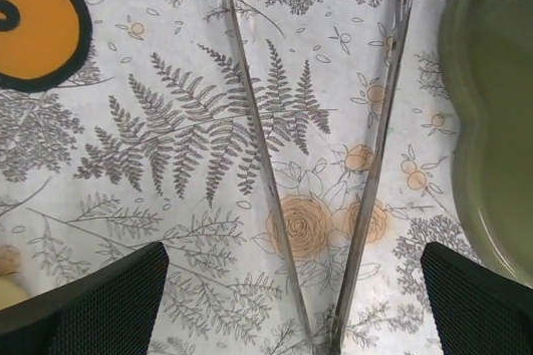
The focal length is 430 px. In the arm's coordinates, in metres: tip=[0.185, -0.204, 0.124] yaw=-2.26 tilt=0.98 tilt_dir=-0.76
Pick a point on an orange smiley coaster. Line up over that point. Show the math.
Orange smiley coaster: at (17, 27)
Going straight down, the gripper lands at: (279, 243)
Error right in the picture ≈ -0.161 m
Error up in the picture ≈ 0.131 m
Picture right, in the arm's axes = (cos(yaw), sin(yaw)) = (cos(-2.26), sin(-2.26)) = (-0.636, -0.772)
Picture up, in the arm's axes = (-sin(yaw), cos(yaw)) = (0.772, -0.636)
Move = error right × picture right + error up × picture up = -0.161 × (-0.636, -0.772) + 0.131 × (0.772, -0.636) = (0.204, 0.041) m
New position = tip + move = (0.185, -0.204) + (0.204, 0.041) = (0.389, -0.163) m
Length of the move = √(0.204² + 0.041²) = 0.208 m
Lined up before the move (within 0.02 m)? 0.208 ≥ 0.02, so no
